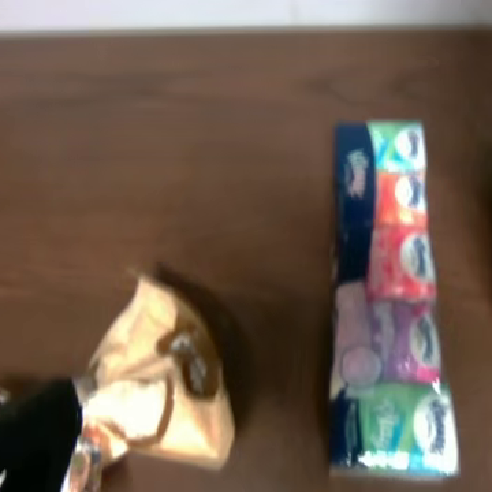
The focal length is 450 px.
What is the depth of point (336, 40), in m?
0.515
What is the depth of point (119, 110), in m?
0.481
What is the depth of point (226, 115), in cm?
46.7
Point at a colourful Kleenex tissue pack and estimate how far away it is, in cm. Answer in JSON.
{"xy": [392, 422], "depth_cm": 25.5}
